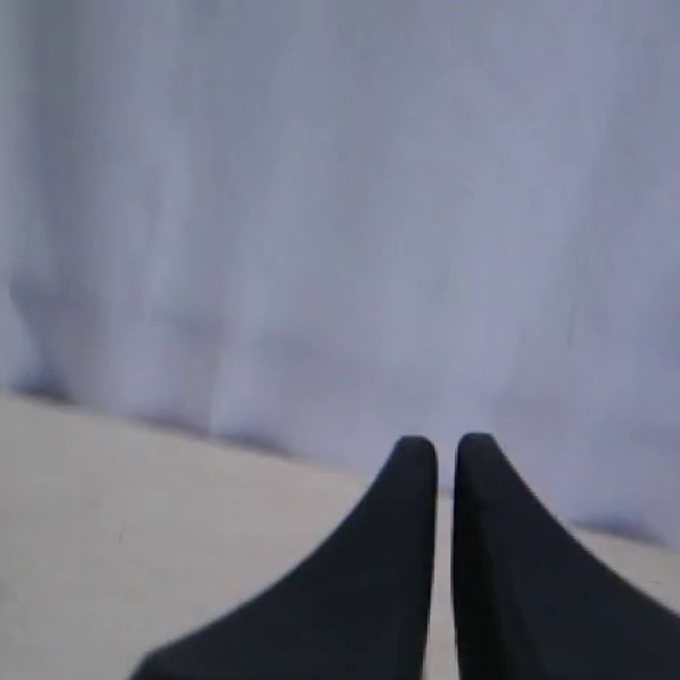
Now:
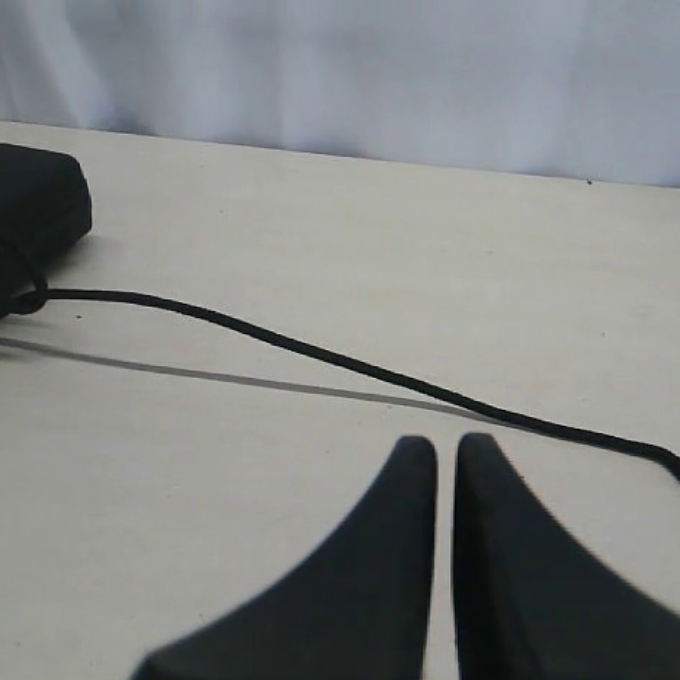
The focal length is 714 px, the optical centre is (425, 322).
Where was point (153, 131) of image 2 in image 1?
[73, 398]
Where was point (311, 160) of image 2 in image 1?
[234, 446]
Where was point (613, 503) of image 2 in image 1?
out of view
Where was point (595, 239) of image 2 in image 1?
hidden
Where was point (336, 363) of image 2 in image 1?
out of view
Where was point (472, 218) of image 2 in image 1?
hidden
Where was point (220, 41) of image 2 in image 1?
[162, 330]
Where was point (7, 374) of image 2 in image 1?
out of view
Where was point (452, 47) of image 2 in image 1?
[389, 373]
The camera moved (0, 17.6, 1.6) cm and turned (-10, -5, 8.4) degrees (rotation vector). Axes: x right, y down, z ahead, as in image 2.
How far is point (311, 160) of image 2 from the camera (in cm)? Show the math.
In image 1: (234, 446)
Lens distortion: small
Corrected for the turn = (234, 446) rotated by (10, 5, -8.4) degrees = (312, 340)
Parallax in y = 340 - 160 = 180 px
Pixels from centre = 340 - 322 = 18 px
Depth = (focal length * move down - pixels from centre * move ahead) / parallax = (714 * 17.6 - 18 * 1.6) / 180 = (12566.4 - 28.8) / 180 = 12537.6 / 180 = 69.7 cm
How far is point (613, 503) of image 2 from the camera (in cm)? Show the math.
In image 1: out of view, so can't triangulate
Estimated depth: about 36.1 cm
